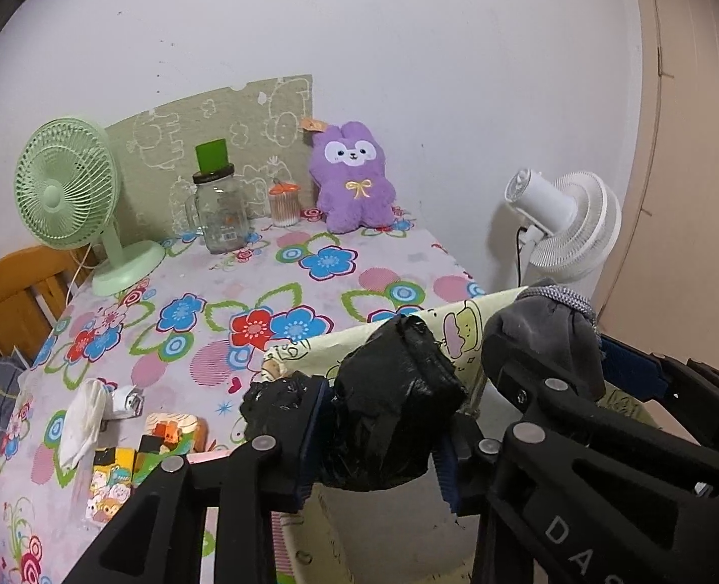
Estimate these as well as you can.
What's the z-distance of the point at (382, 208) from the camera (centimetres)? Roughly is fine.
~51 cm.
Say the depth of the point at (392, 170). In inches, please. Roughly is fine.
~25 in.
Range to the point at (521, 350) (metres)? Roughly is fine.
~0.09 m.
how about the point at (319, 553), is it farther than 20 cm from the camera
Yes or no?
No.
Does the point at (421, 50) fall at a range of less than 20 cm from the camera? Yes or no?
No.
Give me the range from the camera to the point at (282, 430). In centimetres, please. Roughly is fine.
~8 cm.
